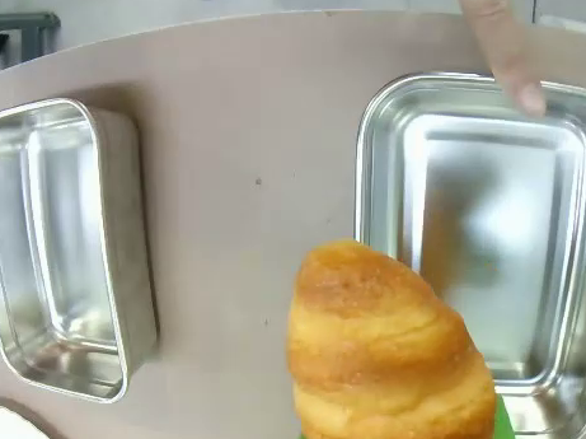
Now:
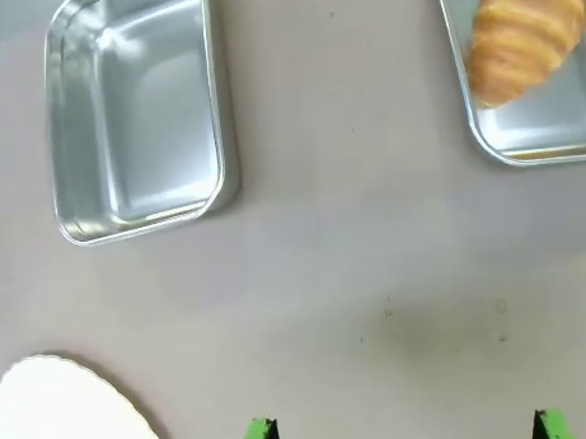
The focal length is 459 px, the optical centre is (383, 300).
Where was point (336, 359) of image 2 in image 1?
out of view
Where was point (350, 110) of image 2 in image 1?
[263, 299]
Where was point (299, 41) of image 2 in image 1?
[218, 206]
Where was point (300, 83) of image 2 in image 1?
[216, 256]
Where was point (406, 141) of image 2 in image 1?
hidden
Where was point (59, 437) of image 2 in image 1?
out of view
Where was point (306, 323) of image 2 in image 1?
out of view
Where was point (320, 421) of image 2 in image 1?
out of view
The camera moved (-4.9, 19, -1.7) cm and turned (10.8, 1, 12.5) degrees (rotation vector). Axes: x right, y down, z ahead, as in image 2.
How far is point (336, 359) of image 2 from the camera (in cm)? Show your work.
Match in image 1: out of view, so can't triangulate
Depth by eye ≈ 31.3 cm
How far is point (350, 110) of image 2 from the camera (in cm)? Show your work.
Match in image 1: (263, 299)
Lens distortion: too large to triangulate
Depth by eye ≈ 28.1 cm
